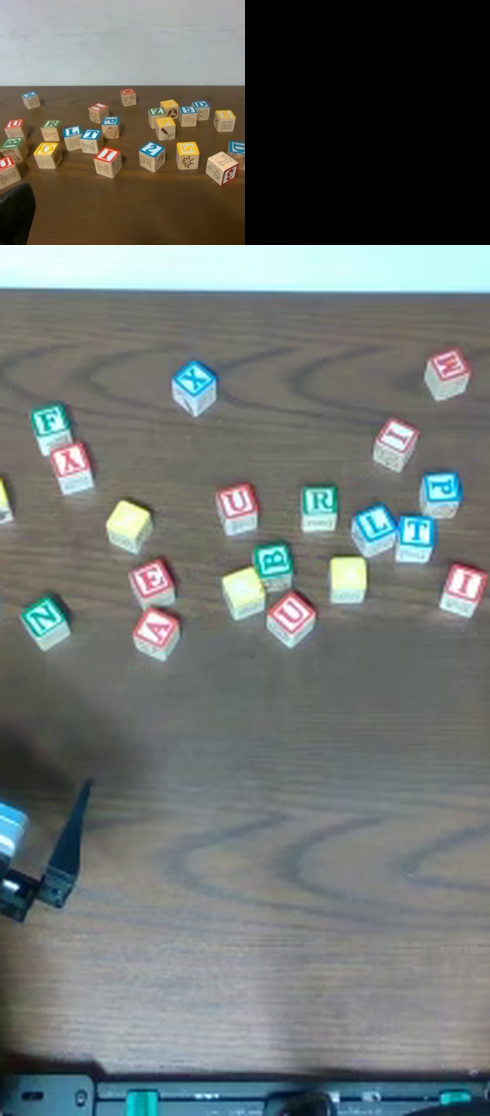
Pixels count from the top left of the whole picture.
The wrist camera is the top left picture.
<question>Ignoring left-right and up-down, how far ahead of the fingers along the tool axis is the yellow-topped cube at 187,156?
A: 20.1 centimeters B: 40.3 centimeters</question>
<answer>A</answer>
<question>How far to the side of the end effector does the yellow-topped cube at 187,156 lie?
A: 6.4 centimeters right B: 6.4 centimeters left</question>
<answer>A</answer>
